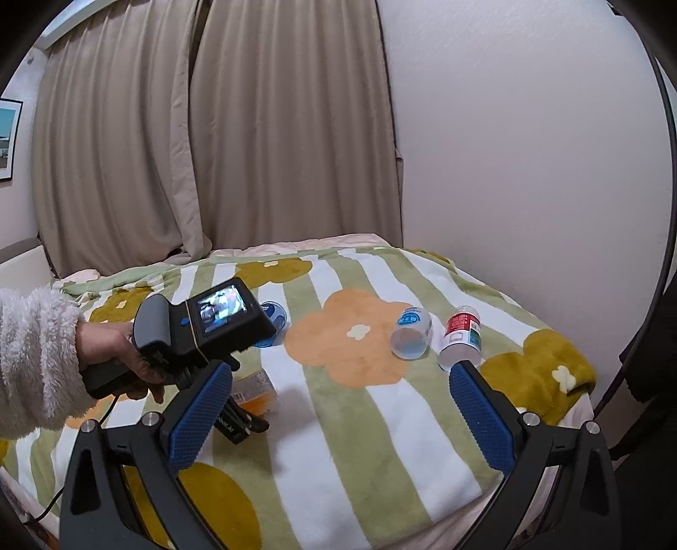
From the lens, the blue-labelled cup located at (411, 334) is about 393 millimeters away.
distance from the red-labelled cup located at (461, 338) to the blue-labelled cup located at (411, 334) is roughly 80 millimeters
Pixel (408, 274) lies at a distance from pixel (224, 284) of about 501 millimeters.
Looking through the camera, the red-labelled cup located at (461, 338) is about 357 millimeters away.
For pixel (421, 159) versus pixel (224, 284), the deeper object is pixel (421, 159).
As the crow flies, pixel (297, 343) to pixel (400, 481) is 302 millimeters.
